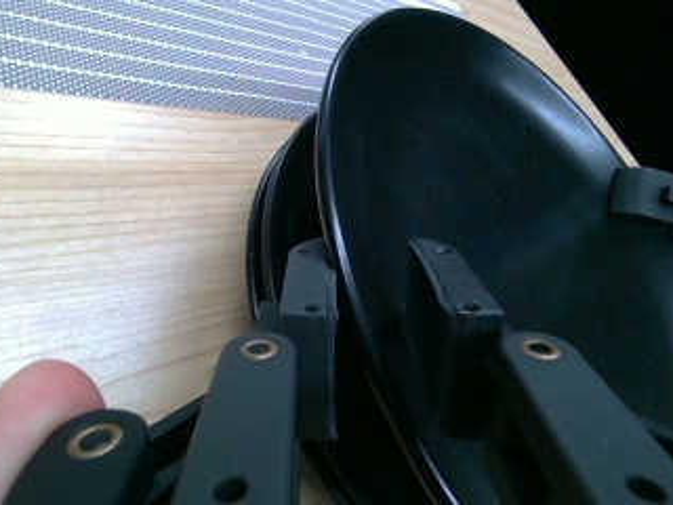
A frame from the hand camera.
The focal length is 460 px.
Could you estimate how far the held plate at pixel [495, 179] is from the camera? A rough figure will do.
Answer: 20 centimetres
How much distance separates the camera from the surface at [667, 375]? A rough figure will do.
Answer: 19 centimetres
Range to the surface at [423, 327]? A rough figure will do.
Answer: 9 centimetres
Guess how far the surface at [343, 64] is from the lens. A rough figure will do.
Answer: 14 centimetres
